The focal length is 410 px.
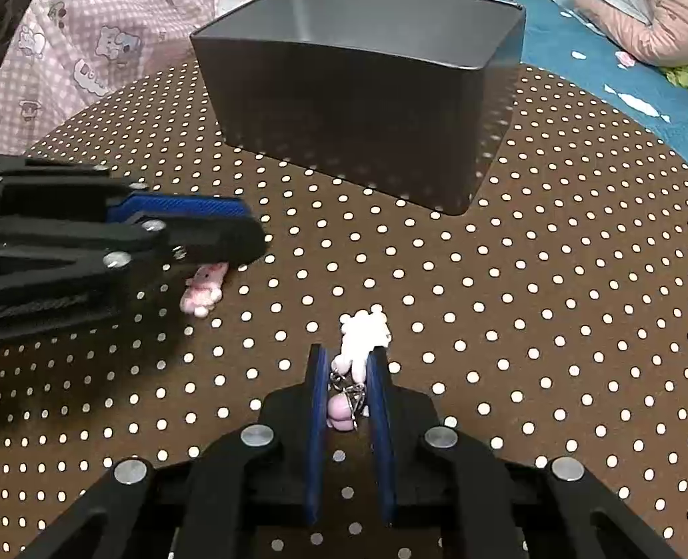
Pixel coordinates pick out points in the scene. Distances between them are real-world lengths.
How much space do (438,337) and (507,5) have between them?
16.3 centimetres

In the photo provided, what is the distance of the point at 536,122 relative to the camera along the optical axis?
20.6 centimetres

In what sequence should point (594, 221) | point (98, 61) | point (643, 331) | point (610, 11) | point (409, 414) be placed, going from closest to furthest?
point (409, 414) → point (643, 331) → point (594, 221) → point (98, 61) → point (610, 11)

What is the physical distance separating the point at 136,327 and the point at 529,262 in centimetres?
16.1

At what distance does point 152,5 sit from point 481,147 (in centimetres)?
103.3

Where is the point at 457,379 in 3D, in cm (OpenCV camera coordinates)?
(3.7, 3.3, 12.9)

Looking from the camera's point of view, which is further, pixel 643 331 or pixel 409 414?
pixel 643 331

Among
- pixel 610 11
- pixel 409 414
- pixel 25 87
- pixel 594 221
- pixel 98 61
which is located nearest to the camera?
pixel 409 414

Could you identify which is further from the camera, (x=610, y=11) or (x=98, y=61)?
(x=610, y=11)

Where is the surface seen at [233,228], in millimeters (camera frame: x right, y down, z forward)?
(-42, -19, 151)

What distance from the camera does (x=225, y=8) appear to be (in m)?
1.16

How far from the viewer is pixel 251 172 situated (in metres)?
0.20

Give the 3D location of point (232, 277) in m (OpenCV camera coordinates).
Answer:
(-0.045, 0.000, 0.163)

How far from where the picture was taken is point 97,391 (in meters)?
0.14

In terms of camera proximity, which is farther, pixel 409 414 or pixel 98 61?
pixel 98 61

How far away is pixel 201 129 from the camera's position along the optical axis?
0.765 ft

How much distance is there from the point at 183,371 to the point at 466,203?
5.18 inches

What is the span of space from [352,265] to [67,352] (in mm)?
131

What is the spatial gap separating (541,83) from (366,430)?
0.793 ft

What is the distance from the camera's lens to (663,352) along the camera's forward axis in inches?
4.74

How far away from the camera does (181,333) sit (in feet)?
0.49

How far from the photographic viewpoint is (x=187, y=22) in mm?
891

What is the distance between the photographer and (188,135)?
232mm
